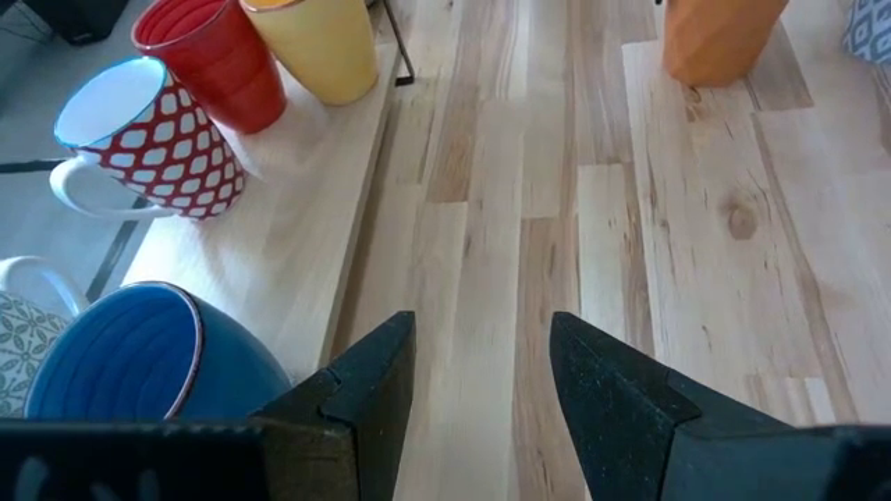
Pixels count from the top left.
(1) If the photo were rotated 90 degrees clockwise, which would be further right: the patterned mug near (32, 327) or the red mug near (196, 34)?
(A) the patterned mug
(B) the red mug
Solution: B
(2) After a horizontal flip of the image, would the red mug near (196, 34) sit on the left side of the patterned mug near (32, 327)?
(A) no
(B) yes
Solution: B
(3) Reading this image like a line of Arabic text, which would you reach first, the red mug near (196, 34) or the patterned mug near (32, 327)?
(A) the patterned mug
(B) the red mug
Solution: B
